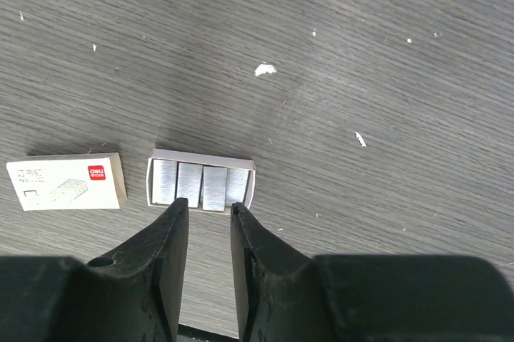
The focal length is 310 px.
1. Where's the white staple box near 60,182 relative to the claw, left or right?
Left
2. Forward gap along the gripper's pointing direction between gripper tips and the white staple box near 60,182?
About 1.6 centimeters
